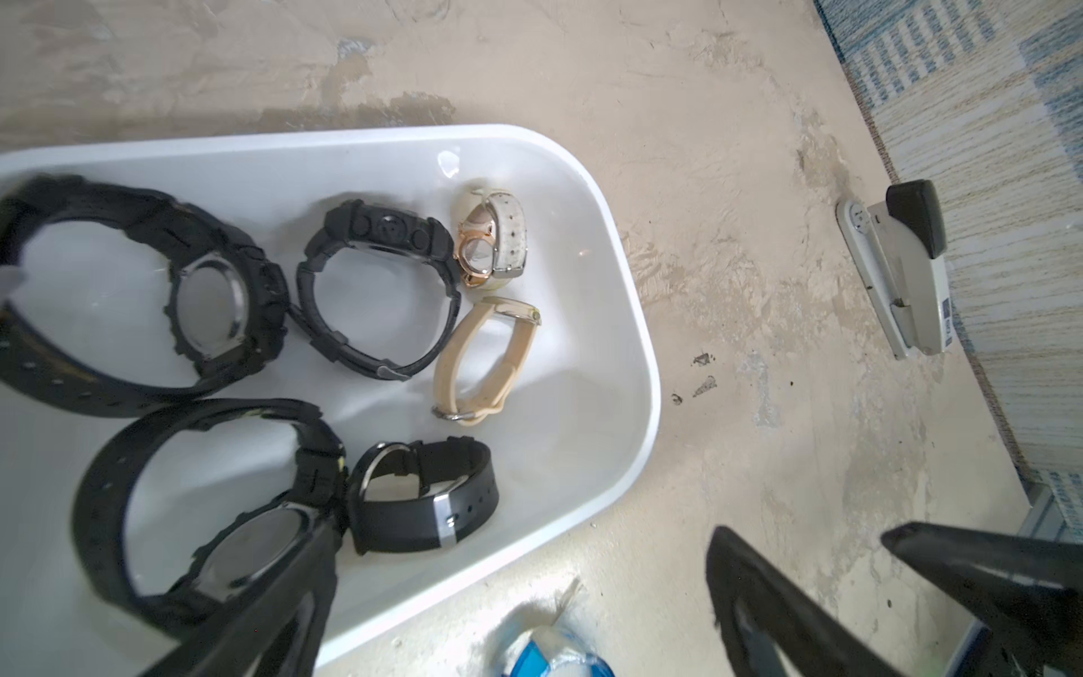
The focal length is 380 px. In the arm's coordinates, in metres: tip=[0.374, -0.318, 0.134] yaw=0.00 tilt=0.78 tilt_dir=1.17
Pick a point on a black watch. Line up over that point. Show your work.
Black watch: pixel (359, 224)
Spot straight below the gripper: (468, 499)
Error right in the picture ≈ -0.049 m
Error up in the picture ≈ 0.102 m
Picture right, in the arm's axes = (cos(yaw), sin(yaw)) = (cos(0.00), sin(0.00)) = (1.000, 0.000)
Picture up, in the arm's axes = (-sin(yaw), cos(yaw)) = (0.000, 1.000)
Move = error right × picture right + error up × picture up = -0.049 × (1.000, 0.000) + 0.102 × (0.000, 1.000) = (-0.049, 0.102) m
Goal = tip + move = (0.374, -0.318) + (-0.049, 0.102) = (0.325, -0.216) m
Length of the move = √((-0.049)² + 0.102²) = 0.113 m
Lined up already (within 0.02 m)? 0.113 ≥ 0.02, so no
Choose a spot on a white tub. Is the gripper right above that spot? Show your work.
White tub: pixel (569, 438)
Spot straight below the gripper: (468, 499)
Error right in the picture ≈ 0.067 m
Error up in the picture ≈ 0.020 m
Picture right, in the arm's axes = (cos(yaw), sin(yaw)) = (cos(0.00), sin(0.00)) = (1.000, 0.000)
Picture up, in the arm's axes = (-sin(yaw), cos(yaw)) = (0.000, 1.000)
Move = error right × picture right + error up × picture up = 0.067 × (1.000, 0.000) + 0.020 × (0.000, 1.000) = (0.067, 0.020) m
Goal = tip + move = (0.374, -0.318) + (0.067, 0.020) = (0.441, -0.298) m
Length of the move = √(0.067² + 0.020²) = 0.070 m
Lined up (within 0.02 m)? 0.070 ≥ 0.02, so no
